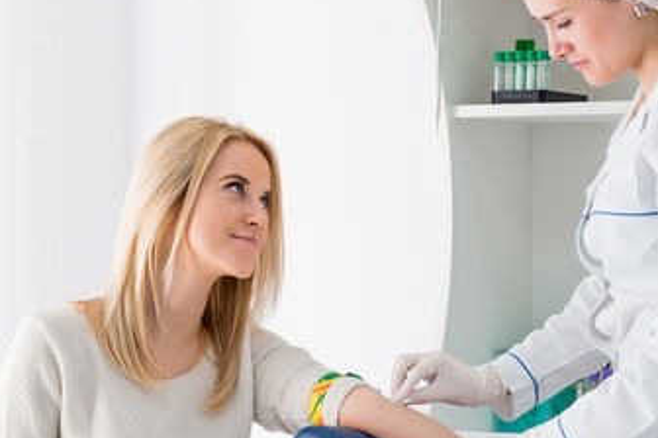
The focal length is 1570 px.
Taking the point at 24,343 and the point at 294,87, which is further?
the point at 294,87

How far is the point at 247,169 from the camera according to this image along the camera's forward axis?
6.62 ft

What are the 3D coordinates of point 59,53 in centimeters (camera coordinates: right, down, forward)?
(-53, -33, 315)

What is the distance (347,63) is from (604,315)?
4.66 ft

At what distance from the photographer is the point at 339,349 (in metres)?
3.20

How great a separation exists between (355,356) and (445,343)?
0.65m

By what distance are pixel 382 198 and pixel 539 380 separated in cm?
109

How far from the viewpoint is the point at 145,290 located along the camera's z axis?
198cm

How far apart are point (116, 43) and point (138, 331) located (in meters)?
1.49

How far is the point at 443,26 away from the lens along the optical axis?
258 centimetres

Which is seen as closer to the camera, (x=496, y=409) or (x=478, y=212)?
(x=496, y=409)

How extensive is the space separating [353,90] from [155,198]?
4.13ft

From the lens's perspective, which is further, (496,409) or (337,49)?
(337,49)

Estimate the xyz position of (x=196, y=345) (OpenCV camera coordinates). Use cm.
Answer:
(-17, 16, 204)

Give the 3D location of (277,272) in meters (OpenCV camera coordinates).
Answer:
(-0.07, 0.07, 2.10)

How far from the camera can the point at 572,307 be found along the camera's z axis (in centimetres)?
211

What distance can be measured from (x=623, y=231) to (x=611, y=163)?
0.34ft

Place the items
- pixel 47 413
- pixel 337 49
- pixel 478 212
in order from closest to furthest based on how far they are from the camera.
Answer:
1. pixel 47 413
2. pixel 478 212
3. pixel 337 49

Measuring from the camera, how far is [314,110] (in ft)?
10.6

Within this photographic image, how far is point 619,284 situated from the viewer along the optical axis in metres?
1.82

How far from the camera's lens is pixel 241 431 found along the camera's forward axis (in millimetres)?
2038

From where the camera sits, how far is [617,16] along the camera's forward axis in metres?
1.85

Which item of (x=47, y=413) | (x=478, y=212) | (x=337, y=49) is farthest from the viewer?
(x=337, y=49)
